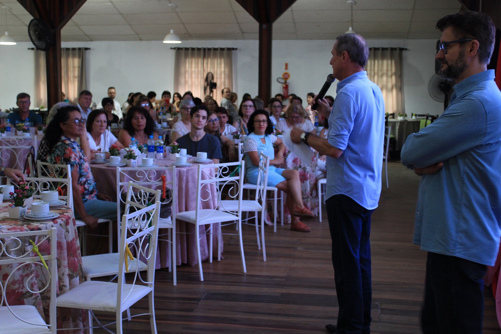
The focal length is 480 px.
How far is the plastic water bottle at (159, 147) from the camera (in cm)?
424.2
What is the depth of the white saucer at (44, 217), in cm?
221.1
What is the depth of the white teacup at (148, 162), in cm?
370.1
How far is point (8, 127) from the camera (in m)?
6.473
